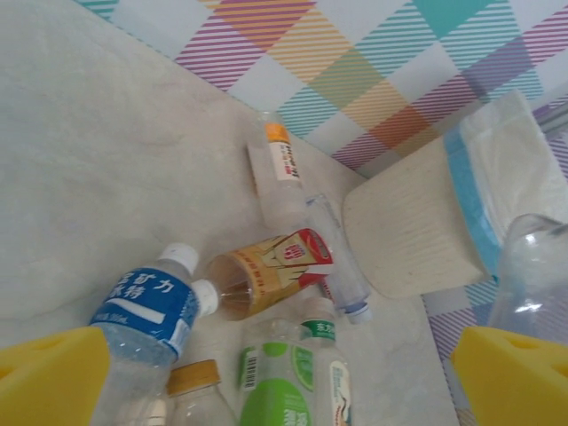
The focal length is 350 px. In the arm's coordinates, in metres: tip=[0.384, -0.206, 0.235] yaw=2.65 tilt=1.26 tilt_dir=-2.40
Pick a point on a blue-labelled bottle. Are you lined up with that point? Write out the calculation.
Blue-labelled bottle: pixel (146, 306)
Spot straight below the gripper: (26, 424)
Offset right in the image ≈ 0.029 m
Offset up in the image ≈ 0.064 m
Image right, in the arm's axes = (cos(yaw), sin(yaw)) = (cos(2.65), sin(2.65)) = (-0.882, 0.472)
Image up, in the arm's axes = (-sin(yaw), cos(yaw)) = (-0.472, -0.882)
Move = offset right × image right + offset up × image up = 0.029 × (-0.882, 0.472) + 0.064 × (-0.472, -0.882) = (-0.056, -0.043) m
New position = tip + move = (0.384, -0.206) + (-0.056, -0.043) = (0.328, -0.249) m
Length of the move = √((-0.056)² + (-0.043)²) = 0.071 m
Lined up (within 0.02 m)? 0.071 ≥ 0.02, so no
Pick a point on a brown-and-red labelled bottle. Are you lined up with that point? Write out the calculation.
Brown-and-red labelled bottle: pixel (267, 271)
Spot straight below the gripper: (26, 424)
Offset right in the image ≈ 0.131 m
Offset up in the image ≈ 0.127 m
Image right, in the arm's axes = (cos(yaw), sin(yaw)) = (cos(2.65), sin(2.65)) = (-0.882, 0.472)
Image up, in the arm's axes = (-sin(yaw), cos(yaw)) = (-0.472, -0.882)
Move = offset right × image right + offset up × image up = 0.131 × (-0.882, 0.472) + 0.127 × (-0.472, -0.882) = (-0.175, -0.050) m
New position = tip + move = (0.384, -0.206) + (-0.175, -0.050) = (0.209, -0.256) m
Length of the move = √((-0.175)² + (-0.050)²) = 0.182 m
Lined up (within 0.02 m)? 0.182 ≥ 0.02, so no
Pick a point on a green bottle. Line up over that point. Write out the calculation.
Green bottle: pixel (284, 382)
Spot straight below the gripper: (26, 424)
Offset right in the image ≈ 0.166 m
Offset up in the image ≈ 0.039 m
Image right, in the arm's axes = (cos(yaw), sin(yaw)) = (cos(2.65), sin(2.65)) = (-0.882, 0.472)
Image up, in the arm's axes = (-sin(yaw), cos(yaw)) = (-0.472, -0.882)
Move = offset right × image right + offset up × image up = 0.166 × (-0.882, 0.472) + 0.039 × (-0.472, -0.882) = (-0.165, 0.044) m
New position = tip + move = (0.384, -0.206) + (-0.165, 0.044) = (0.219, -0.162) m
Length of the move = √((-0.165)² + 0.044²) = 0.171 m
Lined up before moving (within 0.02 m)? 0.171 ≥ 0.02, so no
